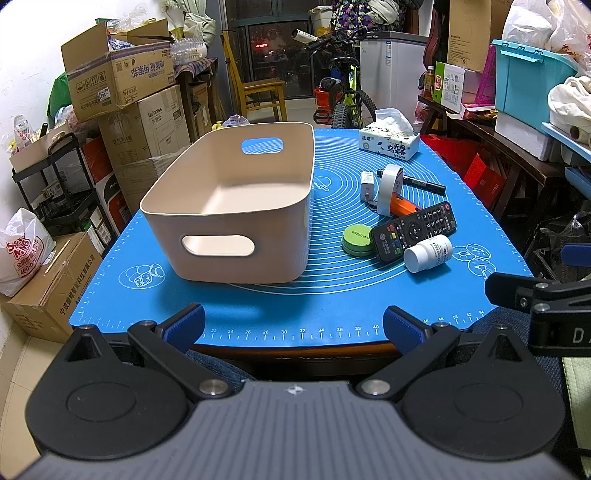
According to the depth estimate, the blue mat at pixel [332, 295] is 12.4 inches from the camera.
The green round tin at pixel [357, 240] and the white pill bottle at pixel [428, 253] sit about 3.8 inches from each other.
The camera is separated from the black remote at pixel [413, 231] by 14.0 inches.
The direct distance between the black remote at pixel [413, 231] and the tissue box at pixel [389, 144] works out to 12.7 inches.
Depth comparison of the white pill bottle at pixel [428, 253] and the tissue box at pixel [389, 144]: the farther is the tissue box.
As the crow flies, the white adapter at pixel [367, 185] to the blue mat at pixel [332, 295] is 8.7 inches.
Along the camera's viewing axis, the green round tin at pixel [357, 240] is 14.2 inches out.
